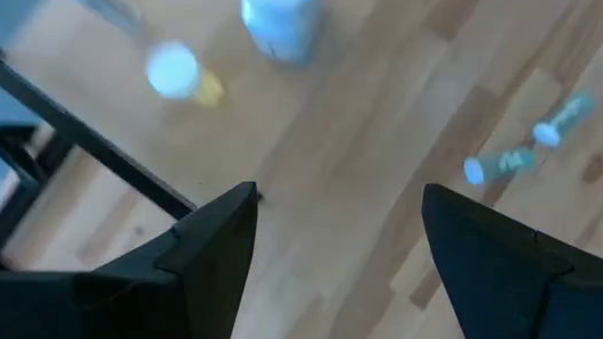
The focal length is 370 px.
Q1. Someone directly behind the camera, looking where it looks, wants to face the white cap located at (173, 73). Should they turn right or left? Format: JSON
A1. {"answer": "left"}

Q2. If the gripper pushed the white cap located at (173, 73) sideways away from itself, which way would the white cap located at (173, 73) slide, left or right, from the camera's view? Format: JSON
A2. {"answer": "left"}

